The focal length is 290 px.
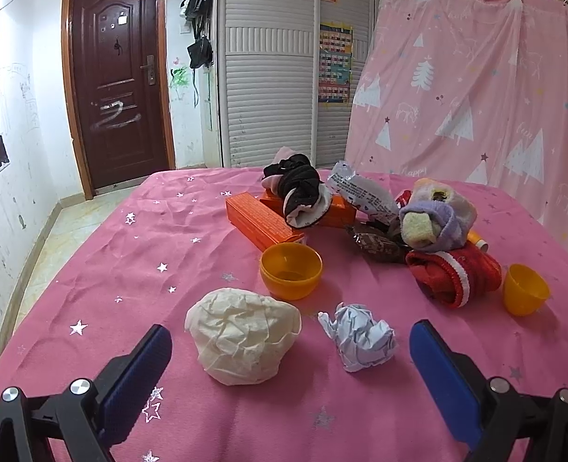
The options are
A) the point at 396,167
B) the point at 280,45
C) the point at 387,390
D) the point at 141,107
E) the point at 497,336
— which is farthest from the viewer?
the point at 141,107

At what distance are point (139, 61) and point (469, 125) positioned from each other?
238.9cm

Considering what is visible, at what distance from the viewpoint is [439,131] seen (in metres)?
1.178

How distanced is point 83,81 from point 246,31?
4.652 feet

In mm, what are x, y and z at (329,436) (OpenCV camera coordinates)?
(21, 95, 108)

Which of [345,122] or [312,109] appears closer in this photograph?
[312,109]

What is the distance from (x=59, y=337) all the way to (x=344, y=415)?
190 millimetres

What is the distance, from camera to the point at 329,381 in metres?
0.135

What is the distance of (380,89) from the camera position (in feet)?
4.702

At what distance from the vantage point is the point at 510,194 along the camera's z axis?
2.996 feet

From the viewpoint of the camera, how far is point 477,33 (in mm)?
863

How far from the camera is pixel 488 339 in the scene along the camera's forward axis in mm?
147

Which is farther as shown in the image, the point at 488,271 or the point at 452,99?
the point at 452,99

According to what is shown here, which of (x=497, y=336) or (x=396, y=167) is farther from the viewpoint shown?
(x=396, y=167)

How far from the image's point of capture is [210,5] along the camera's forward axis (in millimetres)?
1397

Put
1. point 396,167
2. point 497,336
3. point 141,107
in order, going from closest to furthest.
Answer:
point 497,336 < point 396,167 < point 141,107

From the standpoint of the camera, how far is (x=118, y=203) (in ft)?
6.695

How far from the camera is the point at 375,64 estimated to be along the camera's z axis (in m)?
1.426

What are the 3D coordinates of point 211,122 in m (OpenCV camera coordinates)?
(-0.540, -0.807, 1.979)

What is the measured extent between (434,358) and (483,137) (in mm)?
1311

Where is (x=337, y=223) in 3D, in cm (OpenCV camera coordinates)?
(5.0, -0.7, 26.7)

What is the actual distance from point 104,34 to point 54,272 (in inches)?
74.44

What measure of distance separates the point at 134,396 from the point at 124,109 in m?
2.591
